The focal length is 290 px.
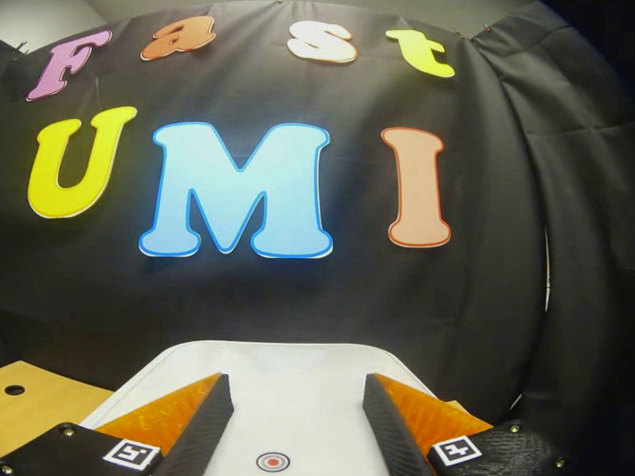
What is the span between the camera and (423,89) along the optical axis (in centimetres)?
60.5

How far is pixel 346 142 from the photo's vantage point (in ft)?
1.770

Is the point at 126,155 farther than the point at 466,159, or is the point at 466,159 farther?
the point at 466,159

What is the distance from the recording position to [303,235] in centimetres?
49.7

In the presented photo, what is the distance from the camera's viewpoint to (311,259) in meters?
0.500

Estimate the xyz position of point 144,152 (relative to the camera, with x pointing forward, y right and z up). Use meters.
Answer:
(0.466, -0.338, 0.202)

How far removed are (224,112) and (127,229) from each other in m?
0.321

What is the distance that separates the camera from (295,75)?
544 mm

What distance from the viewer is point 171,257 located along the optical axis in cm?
45.3

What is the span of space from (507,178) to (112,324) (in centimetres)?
97.8

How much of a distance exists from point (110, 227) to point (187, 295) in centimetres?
21.9

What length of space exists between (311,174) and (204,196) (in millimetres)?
196

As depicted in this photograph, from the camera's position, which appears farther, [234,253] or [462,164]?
[462,164]

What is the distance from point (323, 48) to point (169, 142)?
1.534 feet

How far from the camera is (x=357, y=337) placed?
50.5cm

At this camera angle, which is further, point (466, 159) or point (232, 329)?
point (466, 159)

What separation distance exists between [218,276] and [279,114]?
375mm

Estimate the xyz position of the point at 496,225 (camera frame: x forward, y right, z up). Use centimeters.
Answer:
(58.4, 42.7, 4.3)

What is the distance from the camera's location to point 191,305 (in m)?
0.454

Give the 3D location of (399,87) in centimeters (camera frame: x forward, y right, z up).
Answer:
(59.1, 20.7, 42.6)

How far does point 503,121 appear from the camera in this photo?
62.8cm
